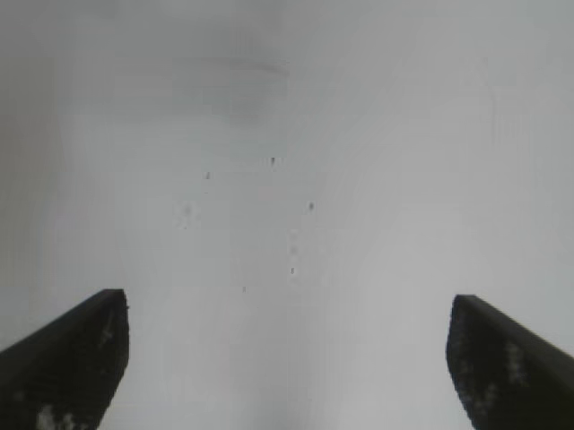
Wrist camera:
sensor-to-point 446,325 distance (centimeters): 32
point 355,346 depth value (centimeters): 32
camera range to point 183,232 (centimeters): 32
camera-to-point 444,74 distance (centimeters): 30
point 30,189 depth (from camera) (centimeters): 32
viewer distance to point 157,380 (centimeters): 33
